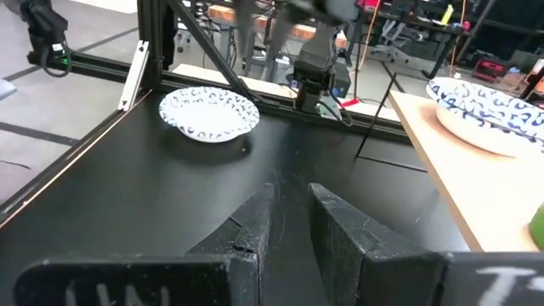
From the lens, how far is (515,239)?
222 millimetres

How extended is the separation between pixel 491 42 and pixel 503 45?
0.546 ft

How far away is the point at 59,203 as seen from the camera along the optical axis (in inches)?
13.60

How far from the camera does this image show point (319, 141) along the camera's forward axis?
22.77 inches

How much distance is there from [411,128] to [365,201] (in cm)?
14.4

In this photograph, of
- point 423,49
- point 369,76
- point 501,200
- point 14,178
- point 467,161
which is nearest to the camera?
point 501,200

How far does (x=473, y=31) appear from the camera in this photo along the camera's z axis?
12.775ft

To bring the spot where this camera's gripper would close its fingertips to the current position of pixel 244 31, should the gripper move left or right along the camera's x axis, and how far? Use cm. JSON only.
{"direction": "left", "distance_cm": 3.9}

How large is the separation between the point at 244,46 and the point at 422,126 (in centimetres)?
26.5

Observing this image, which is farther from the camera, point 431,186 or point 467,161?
point 431,186

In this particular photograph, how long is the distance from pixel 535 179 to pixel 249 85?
0.596m

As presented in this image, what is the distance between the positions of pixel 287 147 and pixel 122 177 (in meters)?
0.289

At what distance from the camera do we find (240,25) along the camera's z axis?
0.300m

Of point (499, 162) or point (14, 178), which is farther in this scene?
point (14, 178)

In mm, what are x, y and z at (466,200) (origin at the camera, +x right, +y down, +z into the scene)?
(185, 45, 256)

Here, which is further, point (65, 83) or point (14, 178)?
point (65, 83)

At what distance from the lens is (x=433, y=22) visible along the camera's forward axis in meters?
3.530

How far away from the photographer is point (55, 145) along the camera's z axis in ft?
5.226

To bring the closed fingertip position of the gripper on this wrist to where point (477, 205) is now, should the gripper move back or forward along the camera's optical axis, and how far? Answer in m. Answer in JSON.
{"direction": "forward", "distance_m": 0.143}

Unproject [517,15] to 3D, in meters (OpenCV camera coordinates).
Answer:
(3.376, -1.862, 3.718)

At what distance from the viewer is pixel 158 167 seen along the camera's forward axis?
1.412 feet

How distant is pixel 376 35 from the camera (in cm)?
373.0

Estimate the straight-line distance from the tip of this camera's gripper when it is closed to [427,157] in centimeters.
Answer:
26.6

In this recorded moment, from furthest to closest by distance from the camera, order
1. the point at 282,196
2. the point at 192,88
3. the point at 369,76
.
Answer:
1. the point at 369,76
2. the point at 192,88
3. the point at 282,196

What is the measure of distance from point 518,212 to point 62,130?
2133mm

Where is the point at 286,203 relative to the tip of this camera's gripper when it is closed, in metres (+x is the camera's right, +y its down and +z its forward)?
(0.014, 0.059, 0.306)

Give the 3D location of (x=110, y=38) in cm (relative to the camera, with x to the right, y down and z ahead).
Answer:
(-180.0, -127.8, 306.8)
